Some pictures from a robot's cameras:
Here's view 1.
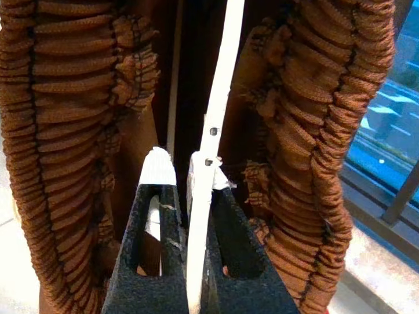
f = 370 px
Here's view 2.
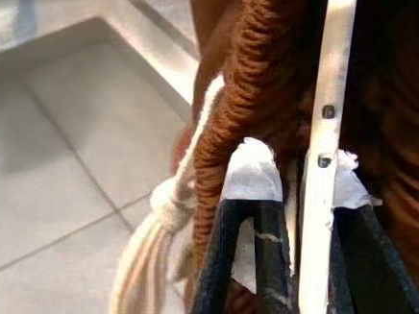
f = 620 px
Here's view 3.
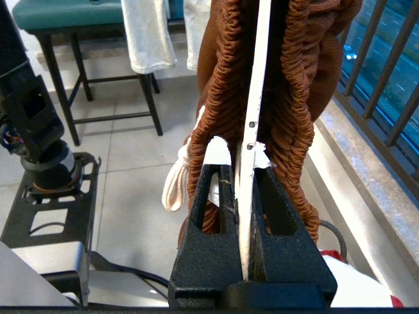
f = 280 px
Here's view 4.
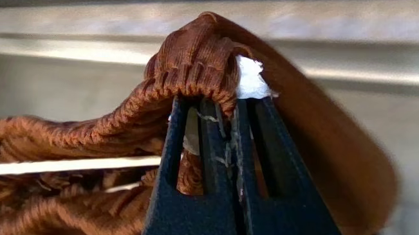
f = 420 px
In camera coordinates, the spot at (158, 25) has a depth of 1019 mm.
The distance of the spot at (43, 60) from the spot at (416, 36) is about 1346 mm.
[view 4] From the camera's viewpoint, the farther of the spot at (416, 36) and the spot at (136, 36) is the spot at (136, 36).
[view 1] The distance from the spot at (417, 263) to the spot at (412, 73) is 301 mm.
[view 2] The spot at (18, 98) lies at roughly 1558 mm from the camera.
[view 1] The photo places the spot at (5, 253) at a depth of 990 mm.
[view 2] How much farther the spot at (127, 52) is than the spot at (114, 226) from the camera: 435 mm.
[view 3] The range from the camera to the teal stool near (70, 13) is 921 mm.
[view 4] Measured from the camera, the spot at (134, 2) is 1084 mm away.
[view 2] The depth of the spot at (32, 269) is 1166 mm.
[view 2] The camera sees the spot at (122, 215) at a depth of 1245 mm.
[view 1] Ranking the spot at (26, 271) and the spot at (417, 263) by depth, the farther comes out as the spot at (26, 271).
